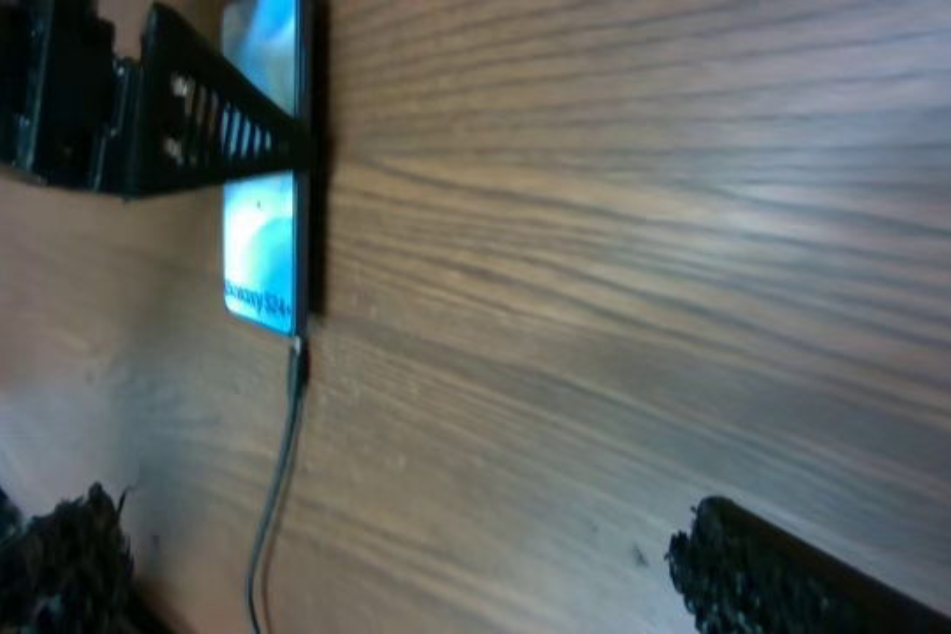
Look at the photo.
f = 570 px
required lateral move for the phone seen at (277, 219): Left.
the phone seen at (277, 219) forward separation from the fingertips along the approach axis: 18.7 centimeters.
